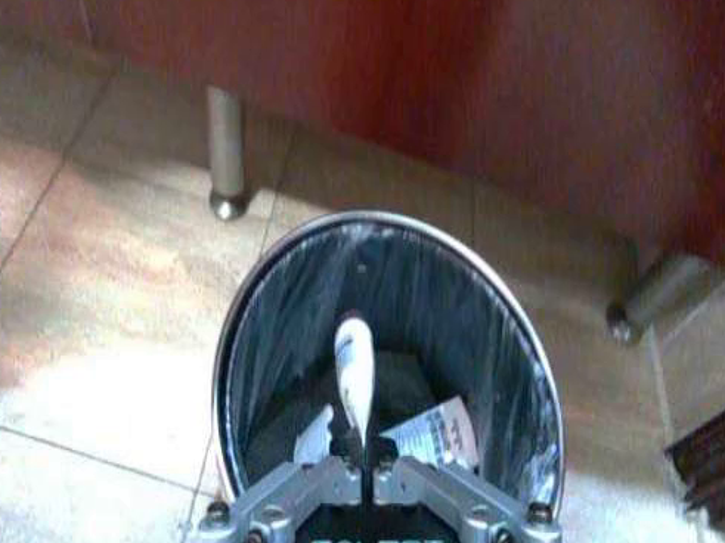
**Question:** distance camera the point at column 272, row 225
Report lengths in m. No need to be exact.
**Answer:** Approx. 0.67 m

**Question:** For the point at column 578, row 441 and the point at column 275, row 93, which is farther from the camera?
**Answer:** The point at column 578, row 441

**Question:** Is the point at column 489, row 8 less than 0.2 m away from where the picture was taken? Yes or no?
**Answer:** No

